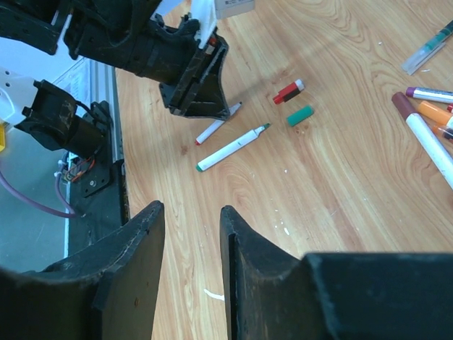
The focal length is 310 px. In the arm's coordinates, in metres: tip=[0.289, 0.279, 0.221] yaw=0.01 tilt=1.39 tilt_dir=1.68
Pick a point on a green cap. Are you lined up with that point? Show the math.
Green cap: at (302, 115)
Going straight down, the gripper lands at: (300, 274)
Gap right in the picture ≈ 0.031 m
Gap up in the picture ≈ 0.178 m
Picture right, in the arm's axes = (cos(yaw), sin(yaw)) = (cos(0.01), sin(0.01)) = (1.000, 0.010)
Picture up, in the arm's axes = (-sin(yaw), cos(yaw)) = (-0.010, 1.000)
Move = gap right × picture right + gap up × picture up = 0.031 × (1.000, 0.010) + 0.178 × (-0.010, 1.000) = (0.029, 0.178) m
Target = tip + move = (0.289, 0.279) + (0.029, 0.178) = (0.318, 0.457) m
Length of the move = √(0.029² + 0.178²) = 0.180 m
Lined up (within 0.02 m)? 0.180 ≥ 0.02, so no
